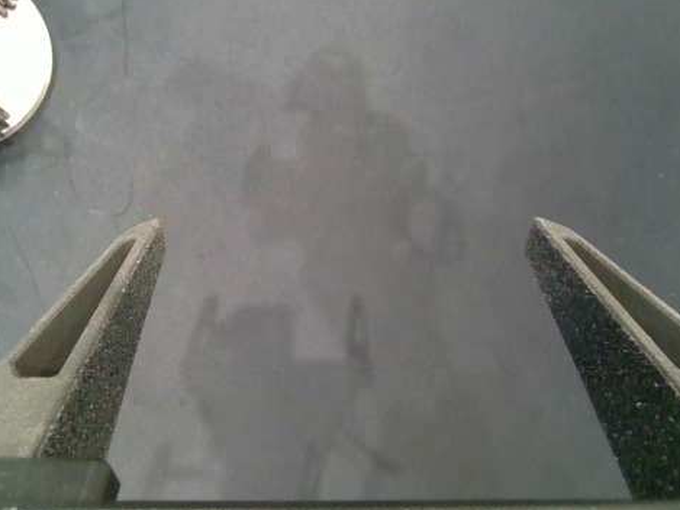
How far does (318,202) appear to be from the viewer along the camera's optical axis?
0.35 m

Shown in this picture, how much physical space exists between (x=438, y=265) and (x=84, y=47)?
1.012 feet

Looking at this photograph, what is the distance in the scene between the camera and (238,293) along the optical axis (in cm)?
33.6

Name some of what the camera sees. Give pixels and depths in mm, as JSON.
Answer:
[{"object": "disc", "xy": [28, 74], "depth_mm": 313}]

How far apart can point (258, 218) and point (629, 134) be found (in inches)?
12.32

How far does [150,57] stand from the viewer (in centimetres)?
33.7

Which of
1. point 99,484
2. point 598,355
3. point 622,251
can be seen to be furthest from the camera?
point 622,251

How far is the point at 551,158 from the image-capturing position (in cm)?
39.1

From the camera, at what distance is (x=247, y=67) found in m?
0.35

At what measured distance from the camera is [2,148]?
1.024 ft

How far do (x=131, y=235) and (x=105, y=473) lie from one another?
6.4 cm

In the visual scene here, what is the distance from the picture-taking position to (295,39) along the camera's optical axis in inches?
14.11

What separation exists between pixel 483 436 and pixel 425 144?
22.7 cm

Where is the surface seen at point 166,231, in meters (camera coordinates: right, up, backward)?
(-0.120, 0.017, -0.316)

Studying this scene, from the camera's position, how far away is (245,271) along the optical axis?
0.34m

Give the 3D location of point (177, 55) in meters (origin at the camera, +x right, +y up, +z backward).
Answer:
(-0.121, 0.148, -0.340)

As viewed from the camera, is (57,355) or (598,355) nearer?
(57,355)

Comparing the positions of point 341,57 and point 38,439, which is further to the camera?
point 341,57
